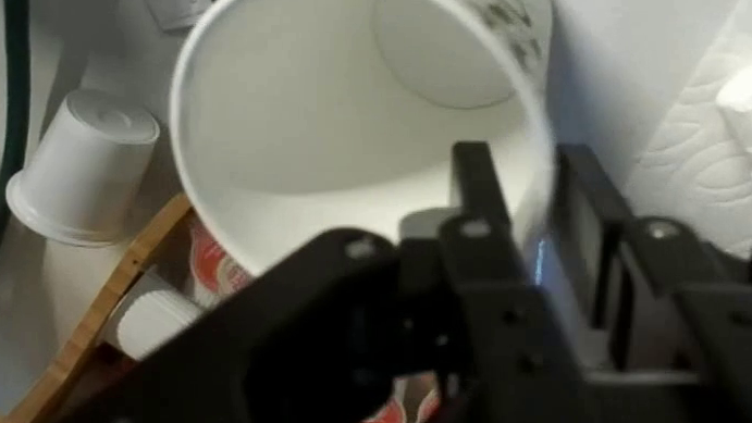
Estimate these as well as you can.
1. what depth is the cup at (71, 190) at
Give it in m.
Maybe 0.296m.
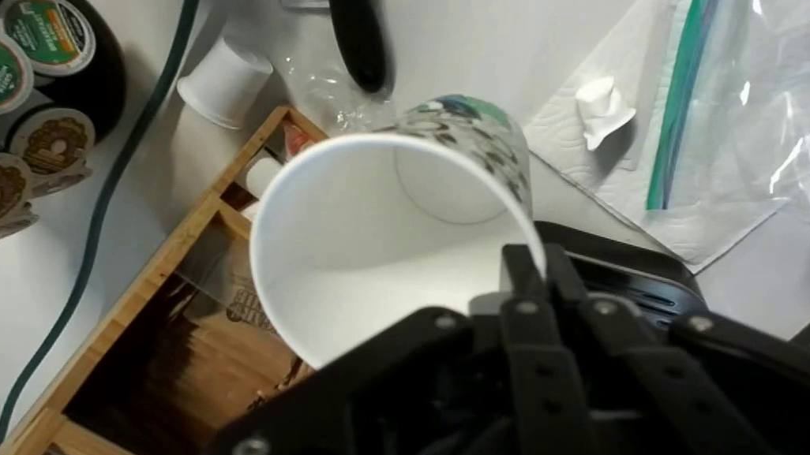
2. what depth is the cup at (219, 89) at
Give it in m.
Maybe 0.369m.
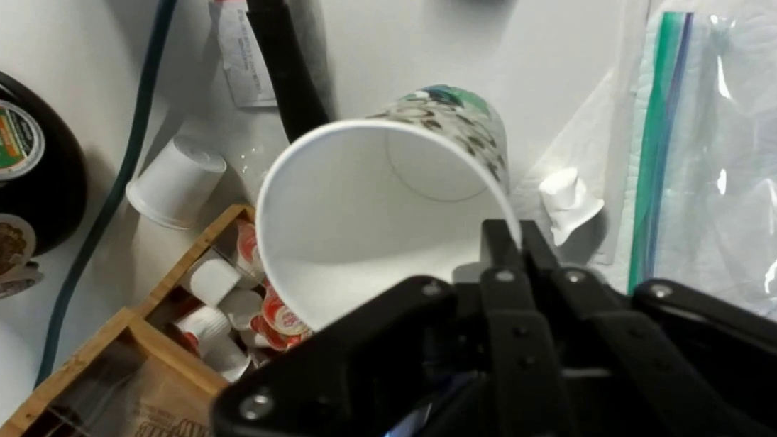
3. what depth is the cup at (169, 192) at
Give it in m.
Maybe 0.322m.
